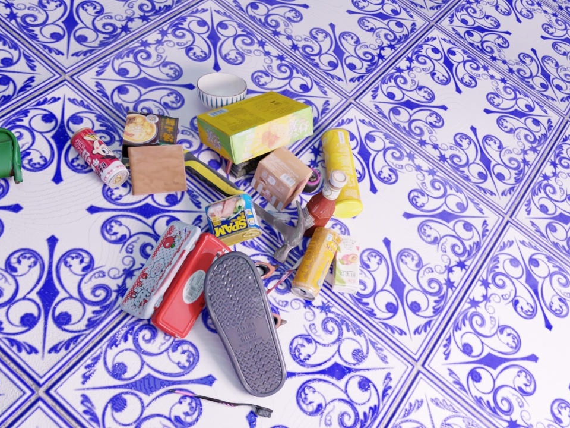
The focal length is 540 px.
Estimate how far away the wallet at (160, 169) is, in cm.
114.1
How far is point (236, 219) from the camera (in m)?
1.078
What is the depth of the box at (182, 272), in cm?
101.9
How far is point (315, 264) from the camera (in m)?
1.088
